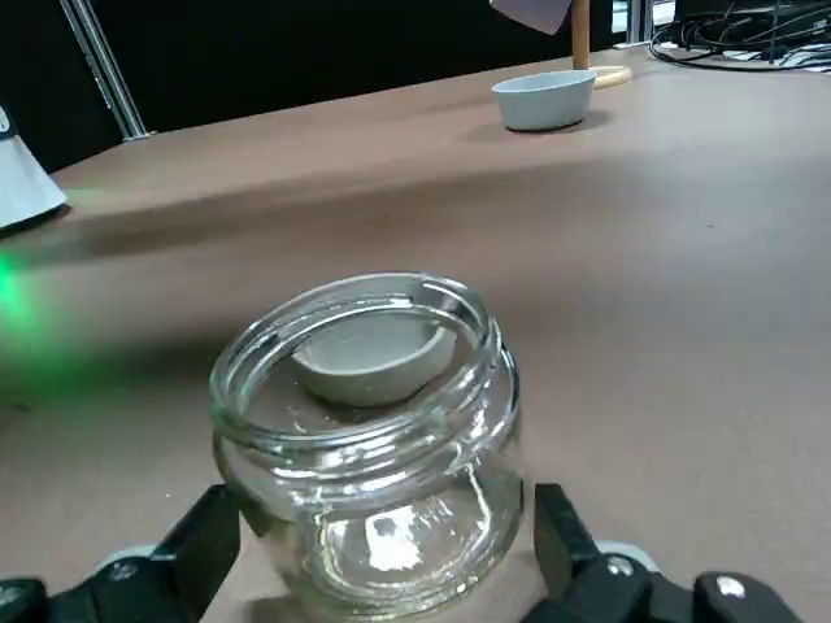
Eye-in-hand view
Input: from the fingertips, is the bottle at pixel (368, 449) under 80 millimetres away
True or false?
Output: True
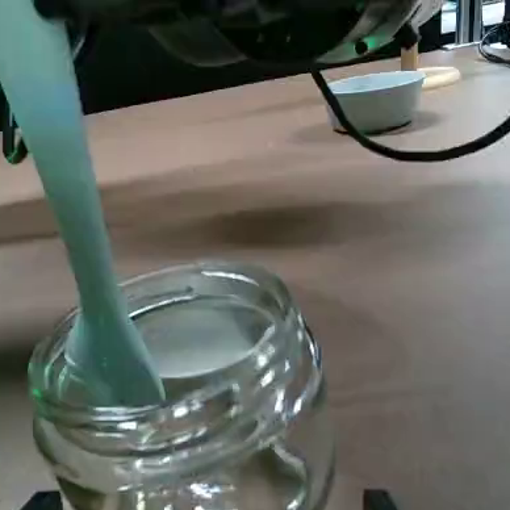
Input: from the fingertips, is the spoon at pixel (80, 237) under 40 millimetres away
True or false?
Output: False
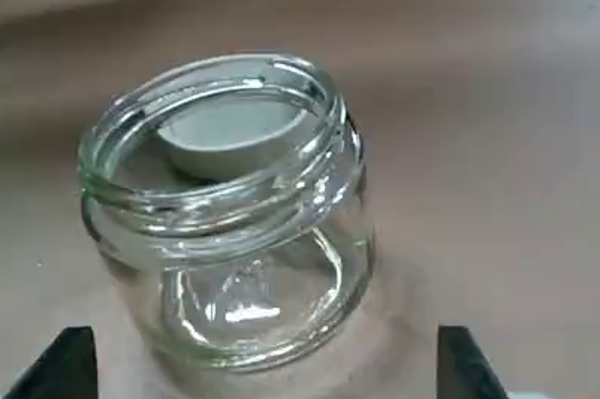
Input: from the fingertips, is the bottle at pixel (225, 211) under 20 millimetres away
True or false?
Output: False
